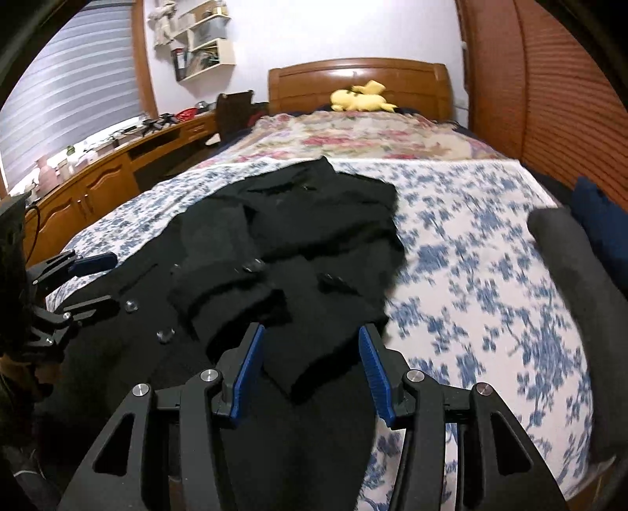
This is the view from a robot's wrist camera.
Measured from the camera, the yellow plush toy @ <360, 100> is 1477 millimeters away.
By my estimate, the blue-flowered white sheet @ <471, 275> is 243 millimeters from the camera.
In the real scene, point <402, 152> and the curved wooden headboard @ <358, 79> are separated by 1272 millimeters, point to point.
The vector from the yellow plush toy @ <360, 100> to the blue-flowered white sheet @ <471, 275> has a length of 1746 millimeters.
Measured from the camera, the curved wooden headboard @ <358, 79> is 1460 millimeters away.
The estimated distance from point <443, 269> to point <333, 447> is 230 millimeters.
